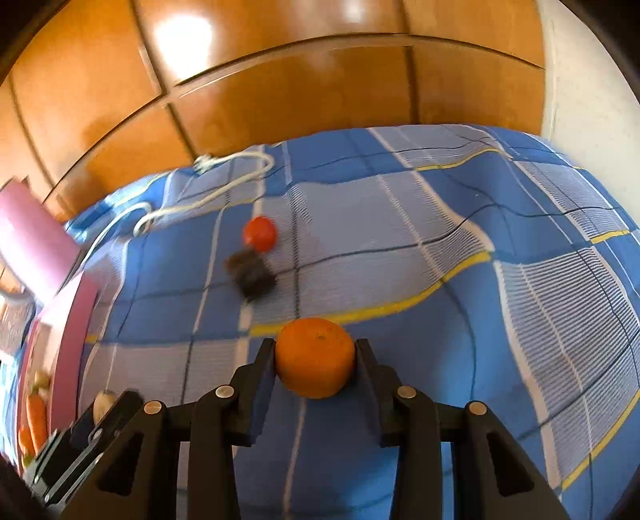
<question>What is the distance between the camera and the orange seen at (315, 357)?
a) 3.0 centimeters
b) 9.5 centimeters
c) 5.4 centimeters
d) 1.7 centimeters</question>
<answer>b) 9.5 centimeters</answer>
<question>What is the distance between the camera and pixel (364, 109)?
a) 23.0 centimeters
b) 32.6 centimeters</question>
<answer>b) 32.6 centimeters</answer>
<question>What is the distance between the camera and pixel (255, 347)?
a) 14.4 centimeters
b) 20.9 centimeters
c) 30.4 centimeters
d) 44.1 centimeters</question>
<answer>a) 14.4 centimeters</answer>
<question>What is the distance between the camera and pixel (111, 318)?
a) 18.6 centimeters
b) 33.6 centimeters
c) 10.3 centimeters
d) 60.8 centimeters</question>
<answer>a) 18.6 centimeters</answer>
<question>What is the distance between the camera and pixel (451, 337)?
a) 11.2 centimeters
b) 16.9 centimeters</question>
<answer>a) 11.2 centimeters</answer>
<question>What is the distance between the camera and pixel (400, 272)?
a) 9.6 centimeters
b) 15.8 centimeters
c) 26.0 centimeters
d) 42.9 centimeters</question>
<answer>b) 15.8 centimeters</answer>
